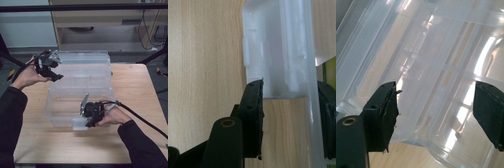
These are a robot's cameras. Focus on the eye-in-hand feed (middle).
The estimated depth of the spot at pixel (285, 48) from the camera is 7.7 centimetres.
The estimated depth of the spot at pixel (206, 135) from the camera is 17.9 centimetres.
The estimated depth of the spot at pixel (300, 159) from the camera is 16.6 centimetres.
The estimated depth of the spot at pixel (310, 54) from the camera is 7.4 centimetres.
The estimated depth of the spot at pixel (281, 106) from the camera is 17.1 centimetres.
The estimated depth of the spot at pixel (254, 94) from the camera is 8.7 centimetres.
